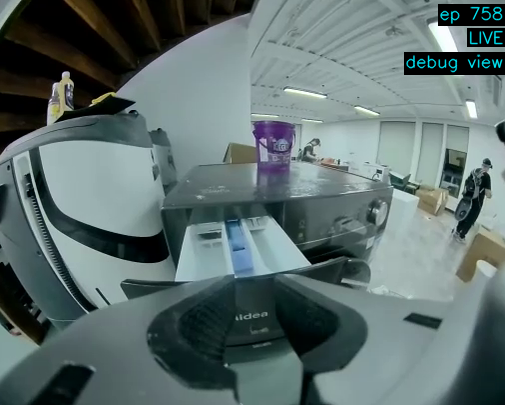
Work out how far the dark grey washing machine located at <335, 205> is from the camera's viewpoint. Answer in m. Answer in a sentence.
The depth of the dark grey washing machine located at <335, 205> is 0.29 meters.

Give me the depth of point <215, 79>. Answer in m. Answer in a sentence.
The z-distance from the camera to point <215, 79> is 1.29 meters.

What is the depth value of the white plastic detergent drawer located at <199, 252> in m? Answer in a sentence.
The white plastic detergent drawer located at <199, 252> has a depth from the camera of 0.19 meters.

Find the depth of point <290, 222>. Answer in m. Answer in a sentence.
Relative to the camera, point <290, 222> sits at a depth of 0.27 meters.

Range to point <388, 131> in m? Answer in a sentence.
From the viewpoint of this photo, point <388, 131> is 3.94 meters away.

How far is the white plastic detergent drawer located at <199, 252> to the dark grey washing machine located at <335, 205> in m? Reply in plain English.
Straight-line distance, the white plastic detergent drawer located at <199, 252> to the dark grey washing machine located at <335, 205>: 0.27 meters.

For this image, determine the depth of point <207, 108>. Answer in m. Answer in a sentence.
From the lens, point <207, 108> is about 1.37 meters away.

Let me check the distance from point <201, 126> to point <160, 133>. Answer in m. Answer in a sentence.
Point <160, 133> lies at a distance from point <201, 126> of about 0.49 meters.

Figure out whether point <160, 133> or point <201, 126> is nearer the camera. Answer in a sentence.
For point <201, 126> versus point <160, 133>, closer to the camera is point <160, 133>.

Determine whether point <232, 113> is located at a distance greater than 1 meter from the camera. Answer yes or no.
yes

